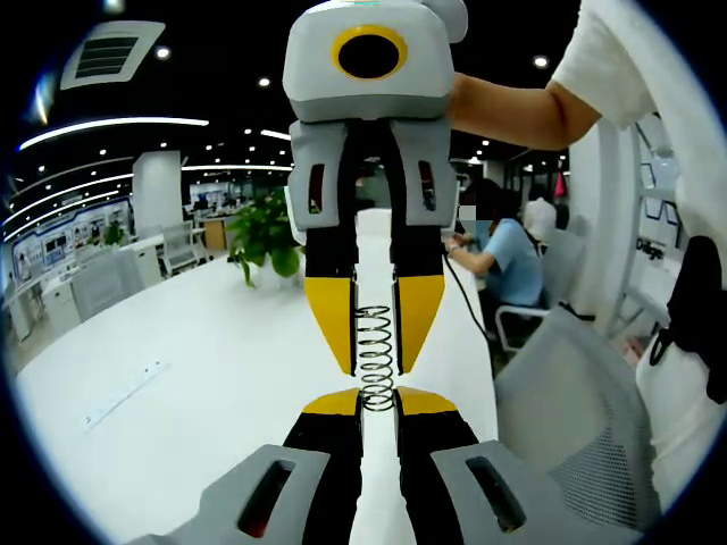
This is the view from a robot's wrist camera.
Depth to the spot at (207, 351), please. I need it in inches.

Approximately 15.5 in.

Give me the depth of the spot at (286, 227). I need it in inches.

The spot at (286, 227) sits about 22.9 in away.

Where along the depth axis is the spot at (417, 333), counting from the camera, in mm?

It's 104 mm away.

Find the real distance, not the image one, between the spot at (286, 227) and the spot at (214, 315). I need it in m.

Best guess: 0.307 m.

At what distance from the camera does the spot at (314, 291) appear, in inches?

Approximately 4.1 in.

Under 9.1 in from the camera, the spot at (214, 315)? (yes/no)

No.

